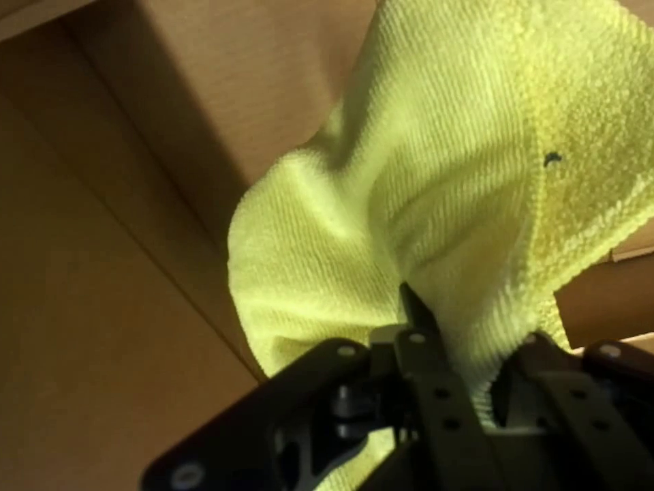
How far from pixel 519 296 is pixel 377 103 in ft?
0.225

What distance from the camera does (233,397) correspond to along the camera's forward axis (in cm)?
31.0

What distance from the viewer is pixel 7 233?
0.201 metres

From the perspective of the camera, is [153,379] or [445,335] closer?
[445,335]

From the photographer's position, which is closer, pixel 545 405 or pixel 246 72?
pixel 545 405

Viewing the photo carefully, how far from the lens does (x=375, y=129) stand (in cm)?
15.0

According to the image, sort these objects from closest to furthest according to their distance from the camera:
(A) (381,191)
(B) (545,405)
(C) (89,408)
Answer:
1. (B) (545,405)
2. (A) (381,191)
3. (C) (89,408)

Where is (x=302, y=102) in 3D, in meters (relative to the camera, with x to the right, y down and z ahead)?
(-0.014, -0.087, 0.304)

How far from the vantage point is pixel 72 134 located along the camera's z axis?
0.828 ft

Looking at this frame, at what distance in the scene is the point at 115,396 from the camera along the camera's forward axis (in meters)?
0.227

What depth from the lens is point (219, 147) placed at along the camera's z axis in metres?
0.319

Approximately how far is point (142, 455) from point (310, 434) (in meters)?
0.161

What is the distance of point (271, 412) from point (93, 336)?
0.516ft

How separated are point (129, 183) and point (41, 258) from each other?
8.2 cm

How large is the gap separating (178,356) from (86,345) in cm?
6.1

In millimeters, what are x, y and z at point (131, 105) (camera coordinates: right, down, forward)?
(-115, -83, 302)

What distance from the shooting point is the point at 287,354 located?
17.8 cm

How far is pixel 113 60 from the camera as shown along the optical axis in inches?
11.31

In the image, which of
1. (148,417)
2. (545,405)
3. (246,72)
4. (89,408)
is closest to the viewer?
(545,405)

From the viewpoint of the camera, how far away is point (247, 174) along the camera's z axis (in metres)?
0.329

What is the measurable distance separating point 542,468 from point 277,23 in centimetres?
26.1

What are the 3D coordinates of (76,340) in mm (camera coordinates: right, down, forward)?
(-105, 40, 217)

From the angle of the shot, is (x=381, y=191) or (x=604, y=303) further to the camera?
(x=604, y=303)
